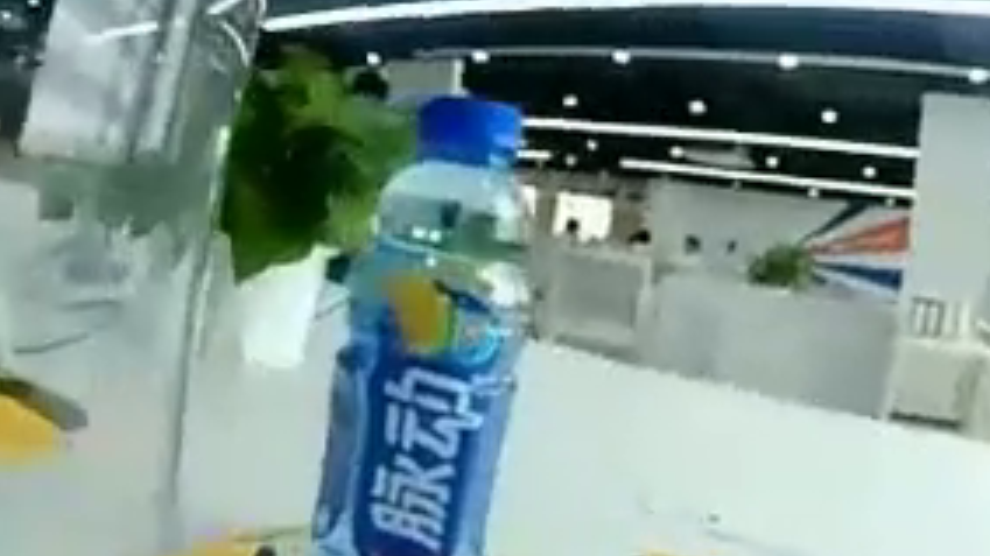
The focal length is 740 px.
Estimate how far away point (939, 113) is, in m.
4.320
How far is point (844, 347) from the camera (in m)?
1.032
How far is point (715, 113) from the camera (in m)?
5.053
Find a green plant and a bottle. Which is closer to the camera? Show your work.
Green plant: pixel (316, 152), depth ≈ 64.4 cm
Bottle: pixel (425, 389), depth ≈ 25.2 cm
Comparison: 25.2 < 64.4
Closer to the camera: bottle
